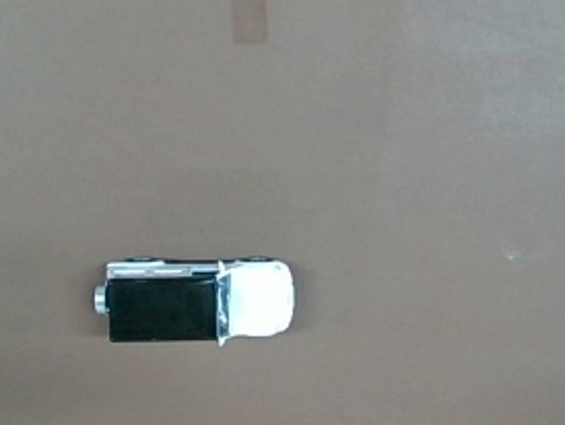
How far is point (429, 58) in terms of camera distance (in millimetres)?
548

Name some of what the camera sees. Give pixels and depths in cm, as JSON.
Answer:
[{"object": "toy", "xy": [196, 300], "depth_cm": 52.4}]

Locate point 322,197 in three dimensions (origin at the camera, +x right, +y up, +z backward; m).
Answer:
(0.028, 0.010, -0.557)

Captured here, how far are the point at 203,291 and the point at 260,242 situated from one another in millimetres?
60

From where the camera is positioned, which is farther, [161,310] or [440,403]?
[440,403]

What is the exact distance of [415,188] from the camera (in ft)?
1.834

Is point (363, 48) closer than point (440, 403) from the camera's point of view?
Yes

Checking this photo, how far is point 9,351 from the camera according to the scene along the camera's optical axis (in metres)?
0.559

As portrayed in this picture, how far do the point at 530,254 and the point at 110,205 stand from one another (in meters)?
0.298

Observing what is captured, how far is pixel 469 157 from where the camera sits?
0.558 meters

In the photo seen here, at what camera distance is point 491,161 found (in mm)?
559

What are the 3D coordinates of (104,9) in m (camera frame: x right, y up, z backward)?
(-0.118, 0.133, -0.531)

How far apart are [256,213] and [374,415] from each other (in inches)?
6.79

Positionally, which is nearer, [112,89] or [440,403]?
[112,89]

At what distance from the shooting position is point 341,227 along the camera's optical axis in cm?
56.0

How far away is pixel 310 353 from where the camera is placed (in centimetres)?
57.2

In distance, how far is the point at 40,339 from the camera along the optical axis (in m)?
0.559

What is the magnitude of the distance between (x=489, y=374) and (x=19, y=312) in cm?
34.1
